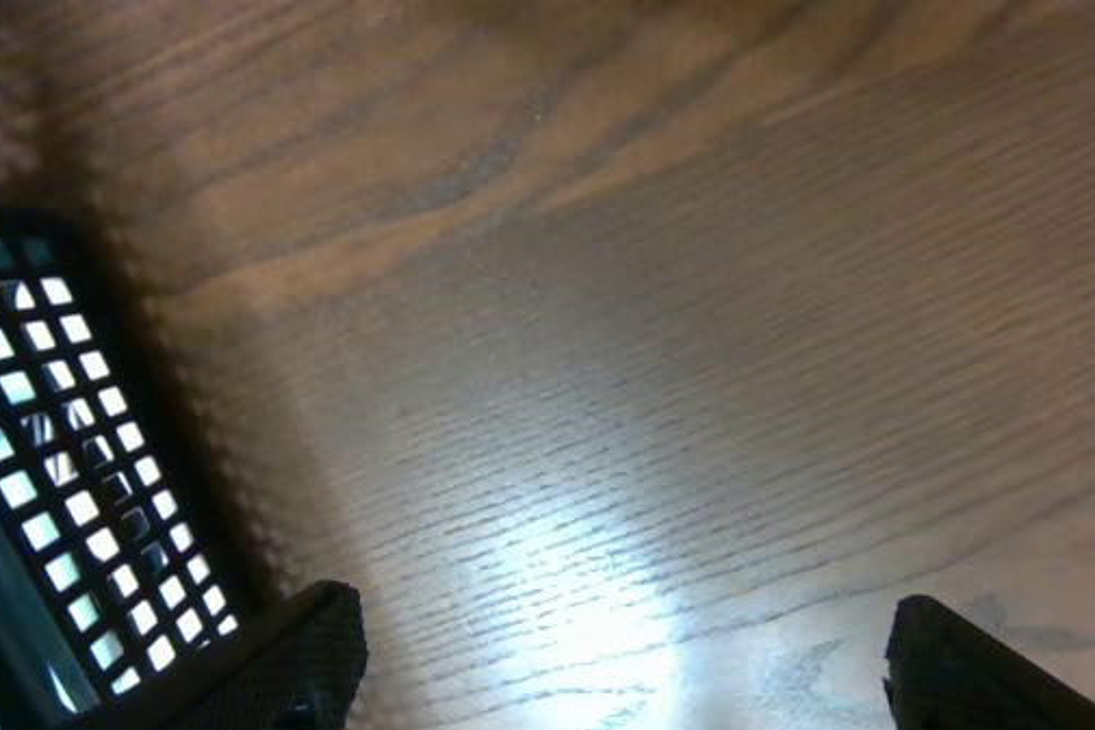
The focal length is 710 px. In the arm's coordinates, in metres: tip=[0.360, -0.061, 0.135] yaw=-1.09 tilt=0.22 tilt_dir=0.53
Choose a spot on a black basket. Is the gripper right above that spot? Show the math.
Black basket: pixel (89, 572)
Going straight down, the gripper lands at: (627, 397)
Gap right in the image ≈ -0.146 m
Gap up in the image ≈ -0.036 m
Image right, in the arm's axes = (cos(yaw), sin(yaw)) = (cos(-1.09), sin(-1.09)) = (0.462, -0.887)
Image up, in the arm's axes = (-sin(yaw), cos(yaw)) = (0.887, 0.462)
Move = gap right * image right + gap up * image up = -0.146 * (0.462, -0.887) + (-0.036) * (0.887, 0.462) = (-0.099, 0.113) m
Goal = tip + move = (0.360, -0.061) + (-0.099, 0.113) = (0.261, 0.052) m
Distance to move = sqrt((-0.099)^2 + 0.113^2) = 0.150 m
Lined up (within 0.02 m)? 0.150 >= 0.02, so no
